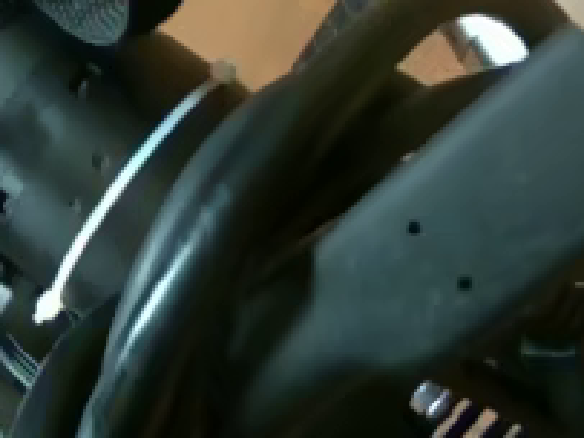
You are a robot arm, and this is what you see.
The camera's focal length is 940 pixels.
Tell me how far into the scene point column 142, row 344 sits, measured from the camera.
7.7 cm
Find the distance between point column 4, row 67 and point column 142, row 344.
10.1 cm
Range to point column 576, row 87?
8.5 cm
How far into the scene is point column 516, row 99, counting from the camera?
8.6 cm
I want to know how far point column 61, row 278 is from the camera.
16.4 cm
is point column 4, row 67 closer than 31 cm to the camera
Yes
